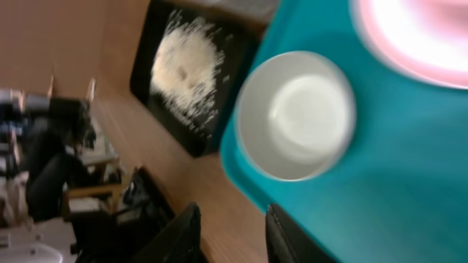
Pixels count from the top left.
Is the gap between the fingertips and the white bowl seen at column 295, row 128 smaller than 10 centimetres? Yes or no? No
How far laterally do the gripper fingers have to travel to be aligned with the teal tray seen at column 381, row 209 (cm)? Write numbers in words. Right: thirteen centimetres
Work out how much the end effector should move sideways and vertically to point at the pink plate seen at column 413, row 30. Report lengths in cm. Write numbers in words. Right: fourteen centimetres; up: seven centimetres
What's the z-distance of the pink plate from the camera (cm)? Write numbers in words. Nineteen centimetres
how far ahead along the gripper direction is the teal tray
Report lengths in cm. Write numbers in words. Nine centimetres
